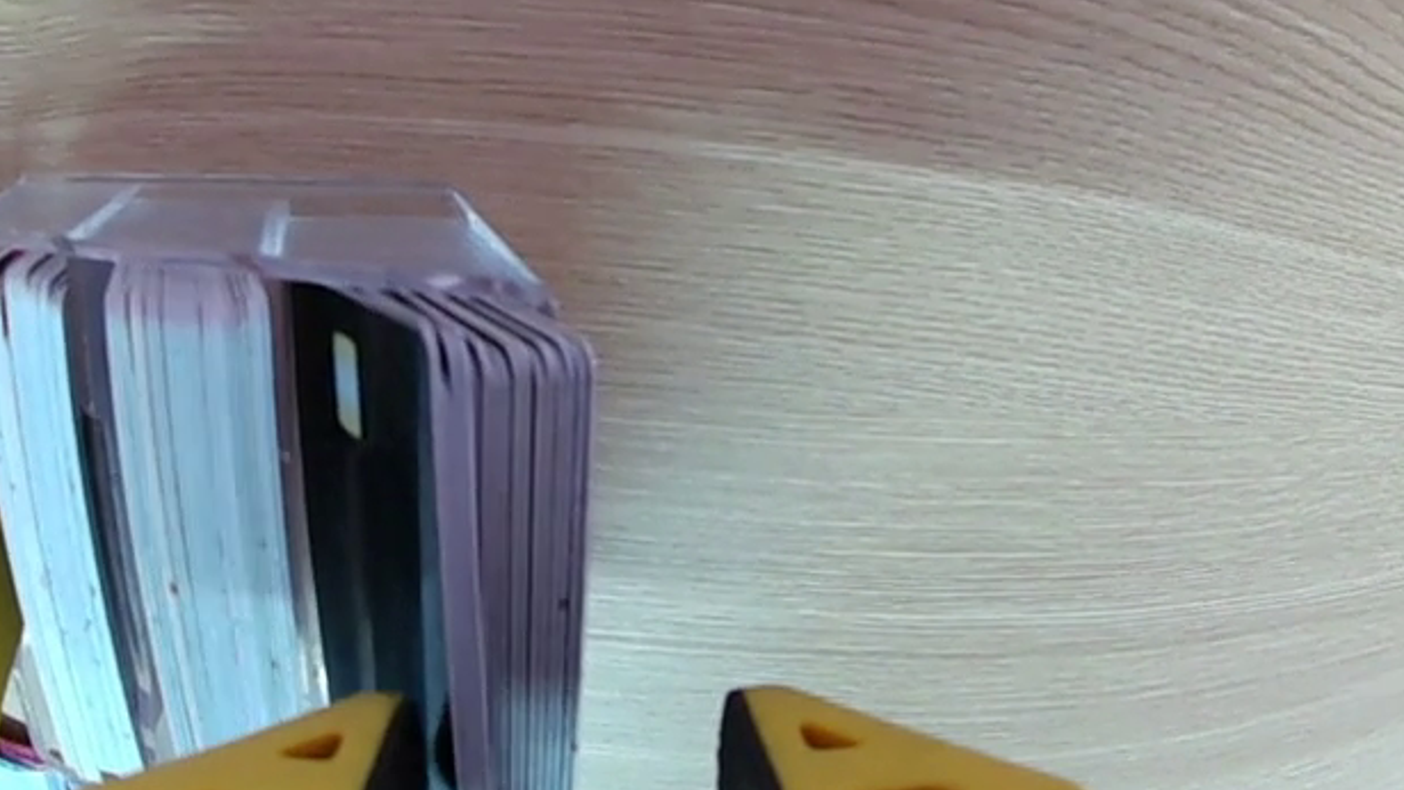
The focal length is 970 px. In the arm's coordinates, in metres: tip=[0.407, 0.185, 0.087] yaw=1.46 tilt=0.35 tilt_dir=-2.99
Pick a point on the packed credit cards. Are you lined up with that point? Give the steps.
Packed credit cards: at (505, 521)
Where the gripper would land: (582, 717)
Error right in the image ~ -0.007 m
Error up in the image ~ 0.025 m
Image right, in the arm's axes = (cos(yaw), sin(yaw)) = (cos(1.46), sin(1.46)) = (0.111, 0.994)
Image up, in the arm's axes = (-sin(yaw), cos(yaw)) = (-0.994, 0.111)
Move = error right * image right + error up * image up = -0.007 * (0.111, 0.994) + 0.025 * (-0.994, 0.111) = (-0.026, -0.004) m
Goal = tip + move = (0.407, 0.185) + (-0.026, -0.004) = (0.381, 0.181) m
Distance to move = sqrt((-0.026)**2 + (-0.004)**2) = 0.026 m
Lined up (within 0.02 m)? 0.026 >= 0.02, so no
